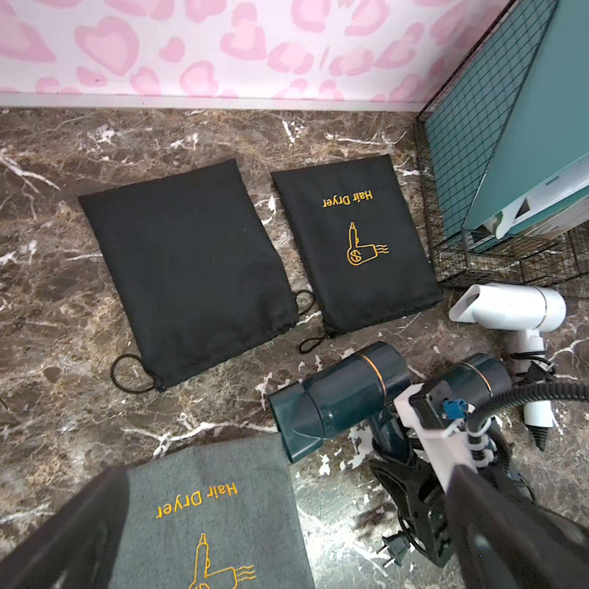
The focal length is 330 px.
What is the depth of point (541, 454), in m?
0.503
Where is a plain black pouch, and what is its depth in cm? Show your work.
Pixel: (189, 252)
Endpoints: (164, 178), (210, 366)
Size in the image = √((210 − 164)² + (366 − 178)²) = 194 px
Real size ≈ 23.8 cm
Distance = focal length × real size ÷ size in the image = 330 × 23.8 ÷ 194 = 40.5 cm
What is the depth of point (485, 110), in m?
0.461
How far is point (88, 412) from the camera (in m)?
0.359
